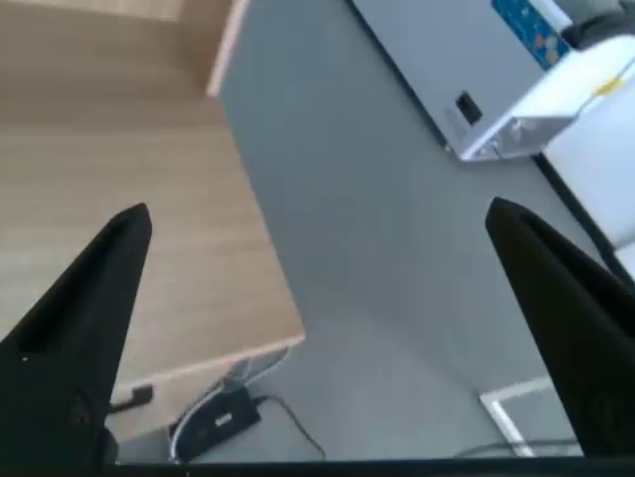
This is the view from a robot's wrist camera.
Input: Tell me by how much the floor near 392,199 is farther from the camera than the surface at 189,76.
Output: 4.4 ft
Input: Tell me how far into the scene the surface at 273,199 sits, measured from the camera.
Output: 5.1 ft
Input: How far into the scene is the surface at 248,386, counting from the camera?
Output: 3.9 ft
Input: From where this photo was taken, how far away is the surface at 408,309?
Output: 5.3 ft
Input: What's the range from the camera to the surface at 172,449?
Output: 3.3 ft
